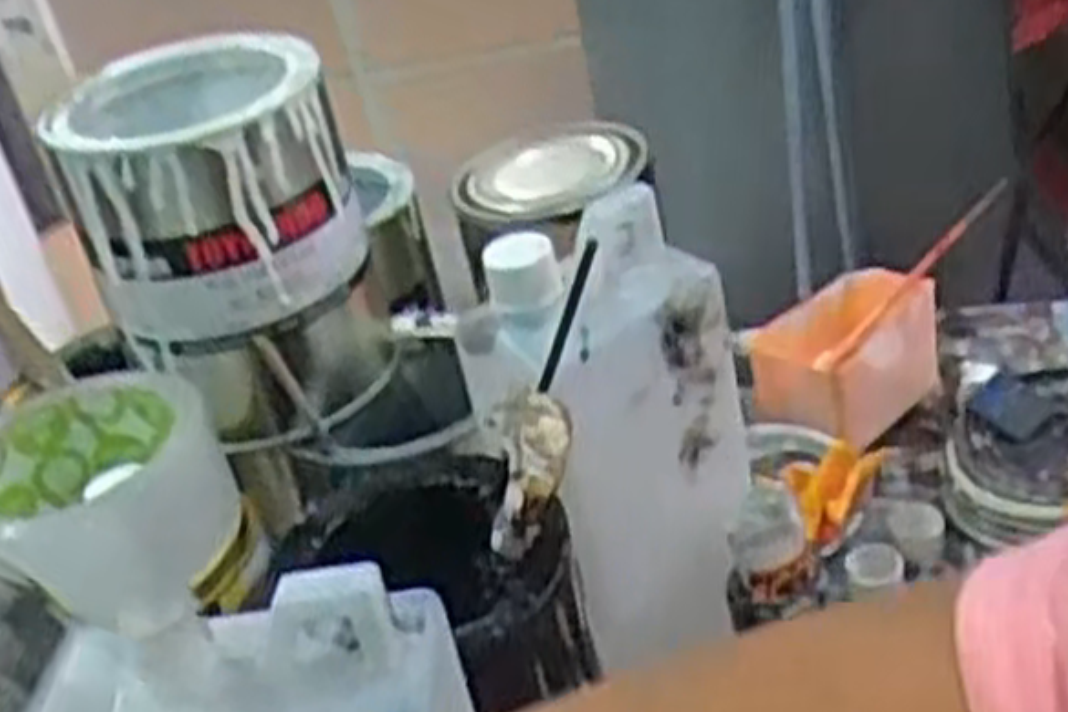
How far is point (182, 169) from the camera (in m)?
0.548
